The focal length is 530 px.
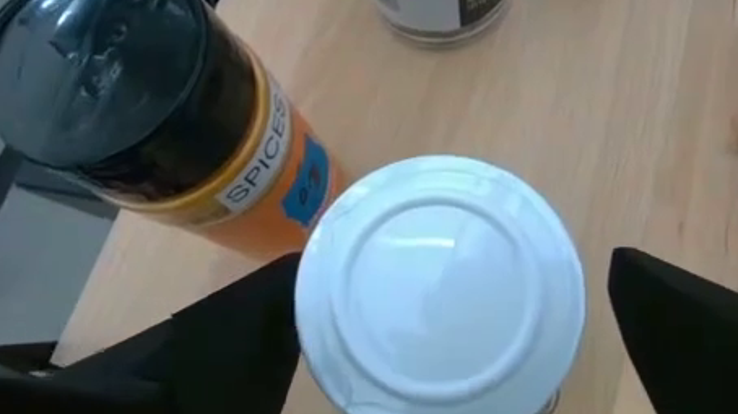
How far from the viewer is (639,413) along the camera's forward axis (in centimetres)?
28.8

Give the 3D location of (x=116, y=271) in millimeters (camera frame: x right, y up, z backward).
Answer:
(-97, -25, -214)

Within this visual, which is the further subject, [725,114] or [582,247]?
[725,114]

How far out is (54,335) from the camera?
3.889 ft

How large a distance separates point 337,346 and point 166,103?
0.171ft

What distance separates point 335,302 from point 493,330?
0.92 inches

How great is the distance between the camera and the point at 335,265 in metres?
0.082

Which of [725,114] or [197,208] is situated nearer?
[197,208]

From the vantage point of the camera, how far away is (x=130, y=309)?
20.8 centimetres

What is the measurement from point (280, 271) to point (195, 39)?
45 mm

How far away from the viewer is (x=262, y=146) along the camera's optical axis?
0.121 meters

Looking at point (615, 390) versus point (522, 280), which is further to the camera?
point (615, 390)

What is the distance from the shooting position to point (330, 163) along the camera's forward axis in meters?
0.172

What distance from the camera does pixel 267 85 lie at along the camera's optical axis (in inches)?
4.81

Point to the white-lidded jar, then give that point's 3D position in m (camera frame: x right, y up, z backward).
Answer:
[441,297], at (0.011, -0.013, -0.077)

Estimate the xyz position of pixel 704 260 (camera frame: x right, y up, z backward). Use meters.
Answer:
(0.202, -0.033, -0.300)

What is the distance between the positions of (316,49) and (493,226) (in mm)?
162

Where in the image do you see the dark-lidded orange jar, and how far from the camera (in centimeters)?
[140, 90], 9.6 centimeters

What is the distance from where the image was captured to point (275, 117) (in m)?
0.125
